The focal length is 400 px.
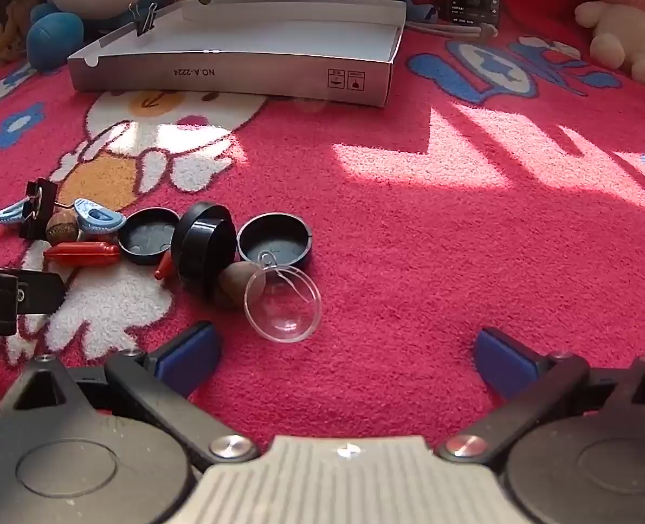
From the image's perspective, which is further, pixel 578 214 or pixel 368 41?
pixel 368 41

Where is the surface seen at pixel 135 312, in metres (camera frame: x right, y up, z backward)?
(-0.080, -0.022, -0.159)

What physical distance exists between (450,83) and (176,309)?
0.279m

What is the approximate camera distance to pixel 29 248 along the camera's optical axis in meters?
0.180

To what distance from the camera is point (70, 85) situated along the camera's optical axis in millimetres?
325

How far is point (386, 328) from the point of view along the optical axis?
15.7 centimetres

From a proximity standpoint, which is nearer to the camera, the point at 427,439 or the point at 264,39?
the point at 427,439

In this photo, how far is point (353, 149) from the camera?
0.239 metres

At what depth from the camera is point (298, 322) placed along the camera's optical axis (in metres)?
0.156

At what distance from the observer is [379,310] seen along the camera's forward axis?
0.532 feet

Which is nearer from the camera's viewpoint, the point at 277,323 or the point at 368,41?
the point at 277,323

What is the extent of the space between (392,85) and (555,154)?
5.58 inches

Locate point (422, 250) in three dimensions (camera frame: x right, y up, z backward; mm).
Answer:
(46, 5, -185)

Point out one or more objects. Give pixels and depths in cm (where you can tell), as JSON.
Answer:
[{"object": "clear dome", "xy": [283, 305]}, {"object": "small binder clip", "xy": [147, 20], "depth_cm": 37.2}]

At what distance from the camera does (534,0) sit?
421 millimetres

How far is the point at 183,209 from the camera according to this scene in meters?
0.203

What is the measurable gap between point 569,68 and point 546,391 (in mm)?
440

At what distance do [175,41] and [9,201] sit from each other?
0.270m
